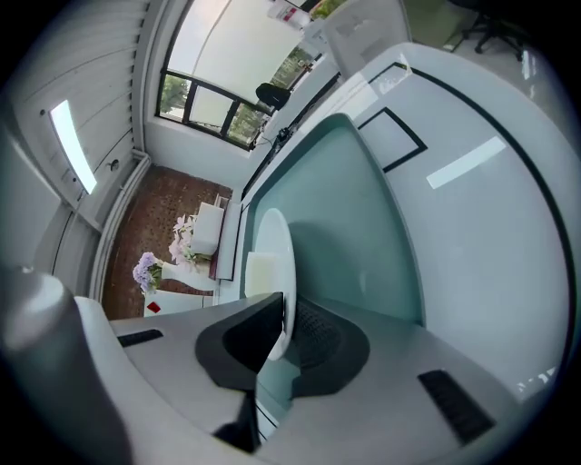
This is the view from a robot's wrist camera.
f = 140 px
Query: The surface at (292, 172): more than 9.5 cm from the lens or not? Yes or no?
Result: yes
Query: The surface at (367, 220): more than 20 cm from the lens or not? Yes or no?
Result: no
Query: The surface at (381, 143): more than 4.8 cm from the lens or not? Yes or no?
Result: yes
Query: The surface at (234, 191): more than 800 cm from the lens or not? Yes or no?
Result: no
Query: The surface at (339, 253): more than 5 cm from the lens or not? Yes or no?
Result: yes
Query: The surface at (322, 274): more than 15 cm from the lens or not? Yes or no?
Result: no
